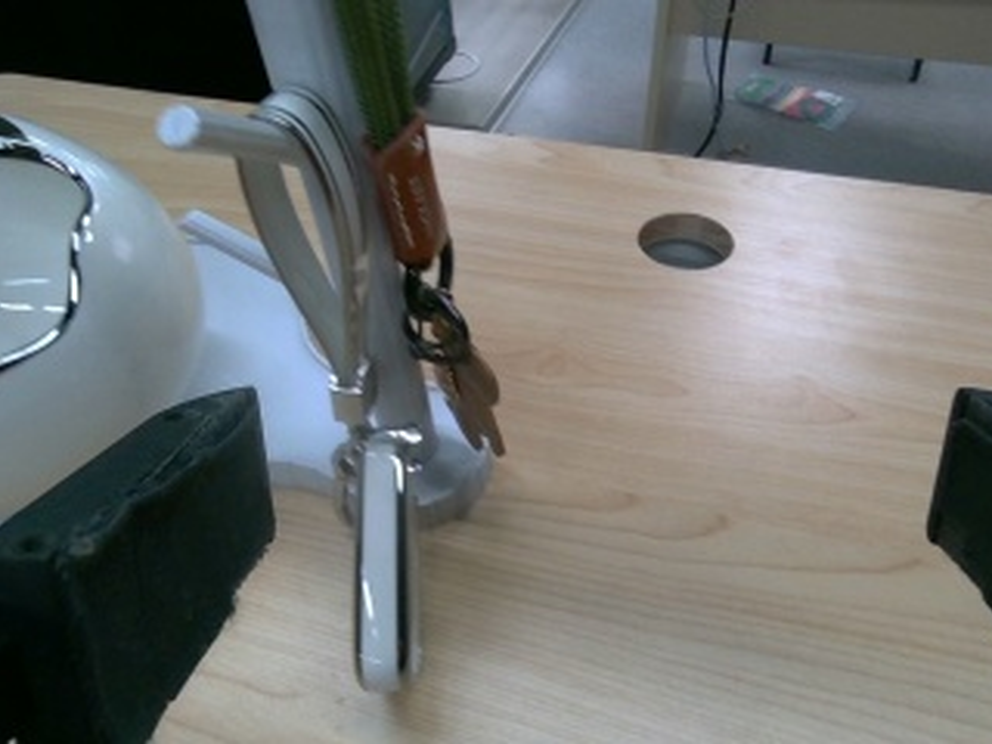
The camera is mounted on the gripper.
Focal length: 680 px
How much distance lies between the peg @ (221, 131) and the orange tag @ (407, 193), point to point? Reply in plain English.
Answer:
The straight-line distance between the peg and the orange tag is 0.052 m.
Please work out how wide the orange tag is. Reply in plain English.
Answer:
The true width of the orange tag is 0.014 m.
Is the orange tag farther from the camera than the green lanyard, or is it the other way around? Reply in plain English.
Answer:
Of the orange tag and the green lanyard, the one sitting further away is the orange tag.
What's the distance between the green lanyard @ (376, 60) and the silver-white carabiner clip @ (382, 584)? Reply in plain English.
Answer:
The silver-white carabiner clip lies at a distance from the green lanyard of about 0.129 m.
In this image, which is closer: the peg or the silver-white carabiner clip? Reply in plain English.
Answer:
Between the peg and the silver-white carabiner clip, the one closer to the camera is the peg.
